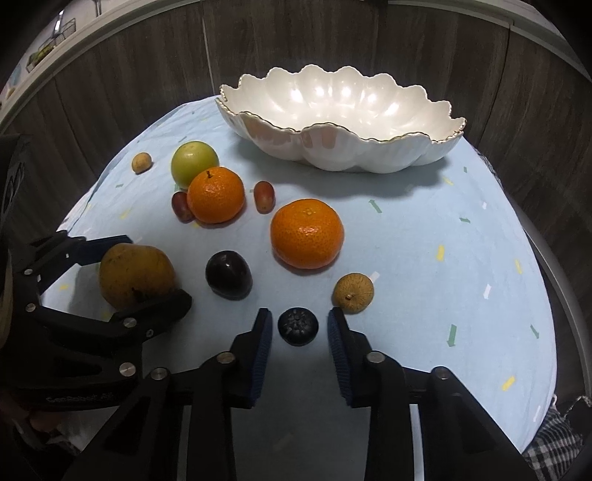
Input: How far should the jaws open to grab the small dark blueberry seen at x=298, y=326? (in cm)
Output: 2.1
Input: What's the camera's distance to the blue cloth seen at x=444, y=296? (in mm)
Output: 129
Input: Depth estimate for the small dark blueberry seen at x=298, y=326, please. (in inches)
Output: 4.5
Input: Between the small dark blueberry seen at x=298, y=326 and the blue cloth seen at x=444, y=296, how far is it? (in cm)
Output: 9.9
